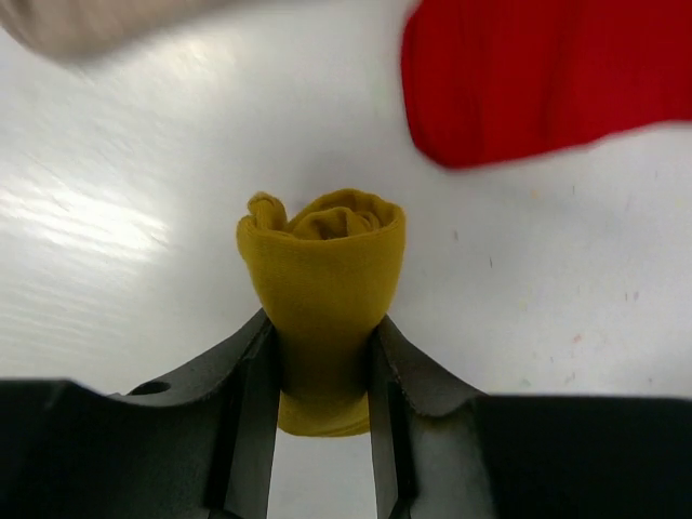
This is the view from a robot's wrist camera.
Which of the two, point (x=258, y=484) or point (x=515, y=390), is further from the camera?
point (x=515, y=390)
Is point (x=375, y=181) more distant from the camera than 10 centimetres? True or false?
true
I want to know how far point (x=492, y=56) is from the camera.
roughly 16.5 centimetres
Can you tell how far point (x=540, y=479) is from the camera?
roughly 3.0 centimetres
